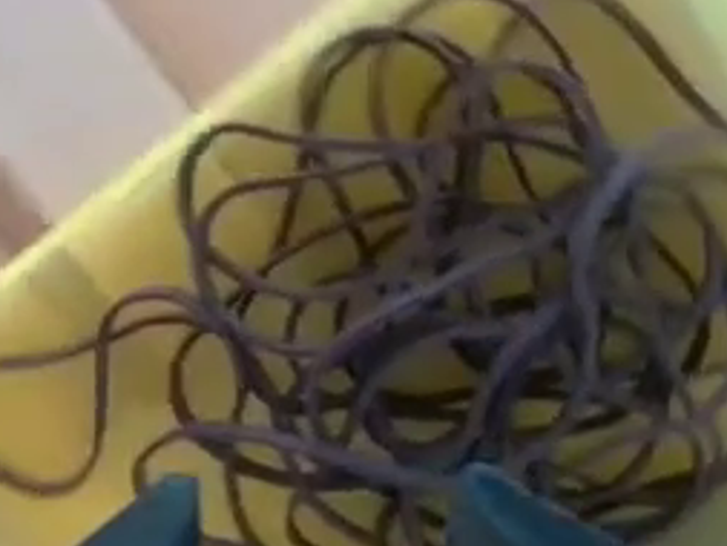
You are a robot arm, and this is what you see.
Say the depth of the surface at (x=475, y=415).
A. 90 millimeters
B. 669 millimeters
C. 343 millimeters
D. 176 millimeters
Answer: D. 176 millimeters
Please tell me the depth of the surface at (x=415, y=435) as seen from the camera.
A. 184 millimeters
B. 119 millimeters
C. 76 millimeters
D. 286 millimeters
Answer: A. 184 millimeters
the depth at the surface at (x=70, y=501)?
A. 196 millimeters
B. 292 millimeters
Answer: A. 196 millimeters
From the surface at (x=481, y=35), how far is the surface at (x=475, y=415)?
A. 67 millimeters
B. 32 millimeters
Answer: A. 67 millimeters
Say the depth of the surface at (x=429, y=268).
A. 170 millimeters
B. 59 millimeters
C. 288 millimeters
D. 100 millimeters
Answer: A. 170 millimeters
